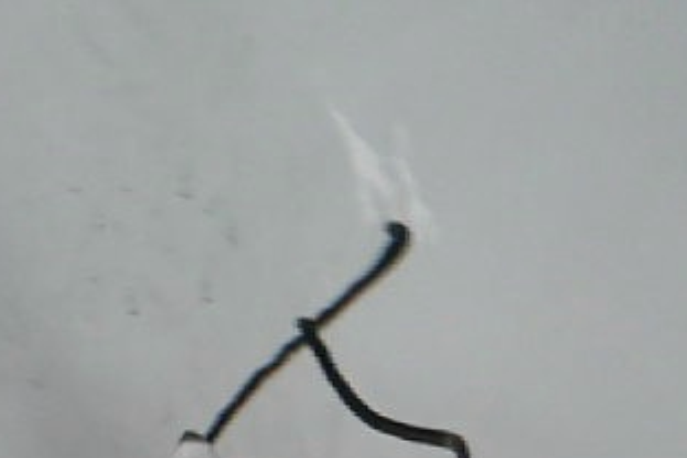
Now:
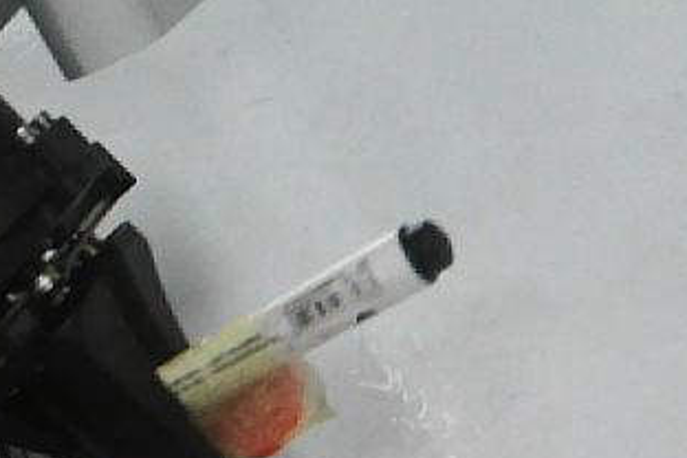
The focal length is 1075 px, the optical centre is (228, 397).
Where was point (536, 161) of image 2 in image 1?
out of view
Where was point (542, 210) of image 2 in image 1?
out of view
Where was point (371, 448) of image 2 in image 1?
[120, 157]
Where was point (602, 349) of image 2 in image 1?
out of view
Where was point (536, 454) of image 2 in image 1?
[293, 110]
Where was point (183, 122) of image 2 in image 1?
out of view
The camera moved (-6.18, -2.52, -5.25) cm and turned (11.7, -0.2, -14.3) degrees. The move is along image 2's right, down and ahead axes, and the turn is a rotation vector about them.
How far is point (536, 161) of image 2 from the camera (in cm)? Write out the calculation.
In image 1: out of view, so can't triangulate
Estimated depth ≈ 34.5 cm
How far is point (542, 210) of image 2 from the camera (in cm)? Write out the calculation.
In image 1: out of view, so can't triangulate
Estimated depth ≈ 33.6 cm
